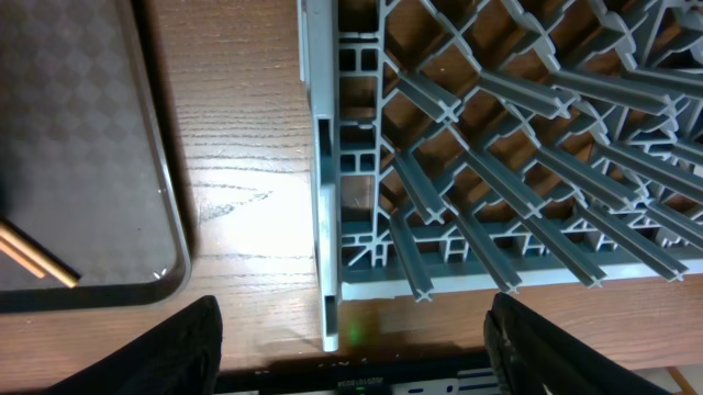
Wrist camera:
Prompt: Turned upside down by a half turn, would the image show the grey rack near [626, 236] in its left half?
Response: yes

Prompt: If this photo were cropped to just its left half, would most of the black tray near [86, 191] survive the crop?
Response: yes

